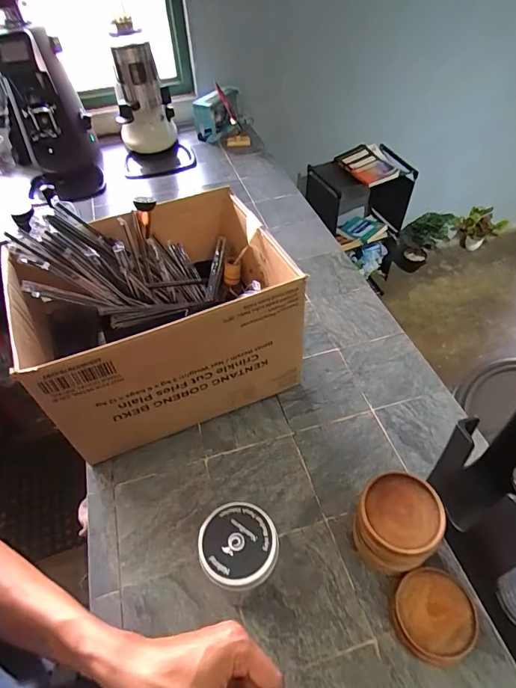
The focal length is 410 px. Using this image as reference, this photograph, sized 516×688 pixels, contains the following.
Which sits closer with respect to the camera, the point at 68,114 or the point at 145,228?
the point at 145,228

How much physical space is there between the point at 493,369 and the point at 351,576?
0.657m

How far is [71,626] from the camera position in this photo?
0.352m

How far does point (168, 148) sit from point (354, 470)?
1257 mm

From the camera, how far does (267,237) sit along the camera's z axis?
0.684 meters

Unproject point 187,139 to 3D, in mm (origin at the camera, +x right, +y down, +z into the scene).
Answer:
(-251, -726, 1474)

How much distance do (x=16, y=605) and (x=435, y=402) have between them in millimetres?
646

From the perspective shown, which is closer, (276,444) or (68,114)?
(276,444)

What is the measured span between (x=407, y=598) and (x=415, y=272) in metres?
2.127

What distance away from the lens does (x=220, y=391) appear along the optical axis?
2.184 ft

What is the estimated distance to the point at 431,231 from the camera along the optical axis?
2144 mm

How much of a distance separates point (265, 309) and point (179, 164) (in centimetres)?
102.1

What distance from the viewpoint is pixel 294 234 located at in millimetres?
1115

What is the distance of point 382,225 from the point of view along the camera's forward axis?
1.969m

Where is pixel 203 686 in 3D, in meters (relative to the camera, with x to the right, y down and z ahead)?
(-0.042, 0.263, 0.318)

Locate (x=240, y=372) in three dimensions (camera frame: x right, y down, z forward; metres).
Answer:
(-0.028, 0.044, 0.649)

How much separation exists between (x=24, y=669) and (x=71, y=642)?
71 millimetres

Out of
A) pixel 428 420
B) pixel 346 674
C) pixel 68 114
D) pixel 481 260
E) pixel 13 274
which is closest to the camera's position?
pixel 346 674

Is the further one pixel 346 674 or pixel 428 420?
pixel 428 420

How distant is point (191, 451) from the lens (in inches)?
27.12

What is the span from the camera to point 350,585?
549 millimetres

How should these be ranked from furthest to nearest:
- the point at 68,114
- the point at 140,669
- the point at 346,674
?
1. the point at 68,114
2. the point at 346,674
3. the point at 140,669

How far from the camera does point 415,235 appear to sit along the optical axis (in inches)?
86.78
